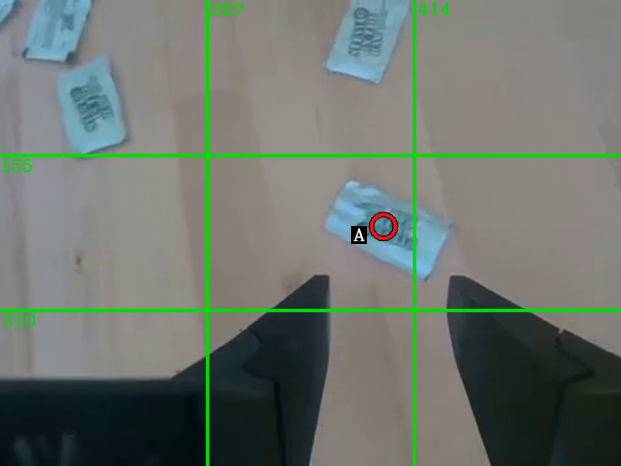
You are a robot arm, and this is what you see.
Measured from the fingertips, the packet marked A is 12 cm away.
